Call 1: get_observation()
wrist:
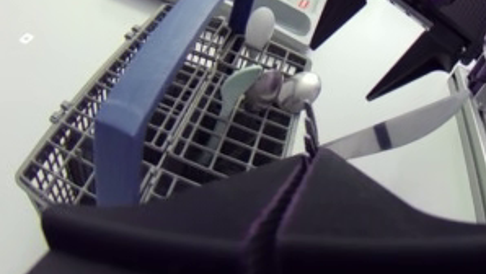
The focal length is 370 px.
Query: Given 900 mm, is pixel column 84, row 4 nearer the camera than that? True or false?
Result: True.
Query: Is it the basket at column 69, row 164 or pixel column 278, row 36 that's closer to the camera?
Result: the basket at column 69, row 164
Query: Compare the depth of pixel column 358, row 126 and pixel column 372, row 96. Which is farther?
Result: The more distant is pixel column 358, row 126.
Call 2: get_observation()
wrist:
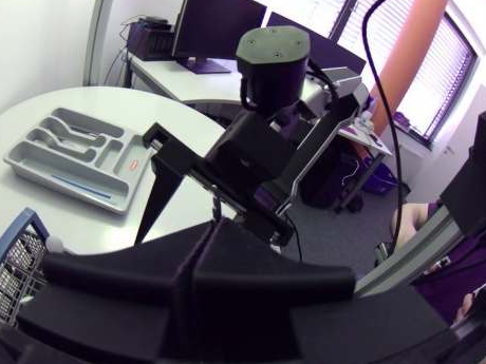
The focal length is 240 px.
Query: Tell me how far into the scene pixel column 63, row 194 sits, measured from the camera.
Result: Maybe 442 mm.
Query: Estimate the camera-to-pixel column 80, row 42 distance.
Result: Roughly 862 mm.
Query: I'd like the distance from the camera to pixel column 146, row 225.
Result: 184 mm.
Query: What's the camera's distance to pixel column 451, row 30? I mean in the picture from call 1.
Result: Depth: 263 mm.
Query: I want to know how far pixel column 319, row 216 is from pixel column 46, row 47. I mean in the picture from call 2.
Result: Just about 2154 mm.
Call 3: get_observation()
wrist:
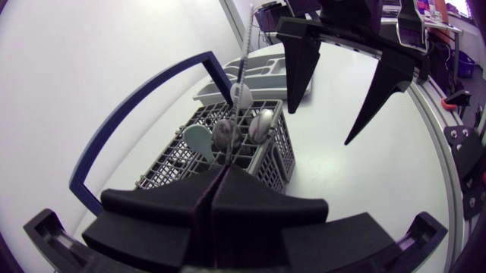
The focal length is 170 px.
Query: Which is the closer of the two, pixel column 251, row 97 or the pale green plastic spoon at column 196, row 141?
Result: That would be the pale green plastic spoon at column 196, row 141.
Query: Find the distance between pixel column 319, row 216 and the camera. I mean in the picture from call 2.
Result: 1954 mm from the camera.
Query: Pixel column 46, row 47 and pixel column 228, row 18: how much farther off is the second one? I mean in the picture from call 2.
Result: It's 561 mm deeper.
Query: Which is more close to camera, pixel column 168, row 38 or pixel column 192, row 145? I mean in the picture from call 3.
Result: Pixel column 192, row 145 is closer.
